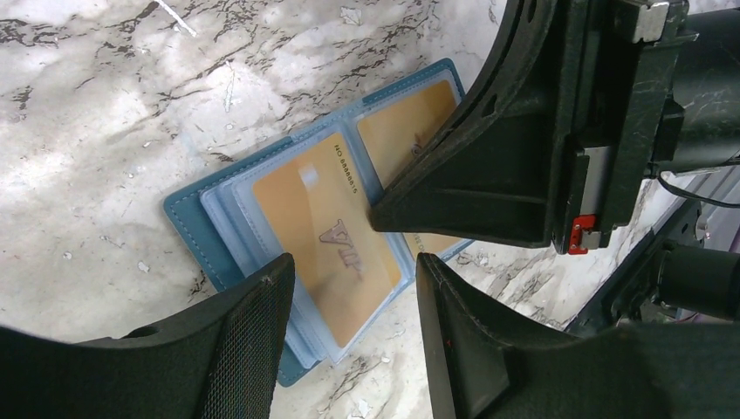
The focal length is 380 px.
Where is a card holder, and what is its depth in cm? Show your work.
Pixel: (340, 159)
Opposite edges: (305, 129), (392, 300)
Size in the image = sqrt((392 - 305)**2 + (300 - 129)**2) = 192 px
Physical size ~ 9.7 cm
Distance from the camera = focal length * physical size / size in the image = 380 * 9.7 / 192 = 19.2 cm
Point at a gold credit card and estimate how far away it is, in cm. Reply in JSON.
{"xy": [311, 198], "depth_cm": 16.7}
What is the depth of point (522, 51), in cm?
12.1
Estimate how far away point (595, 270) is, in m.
0.33
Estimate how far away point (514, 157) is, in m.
0.15
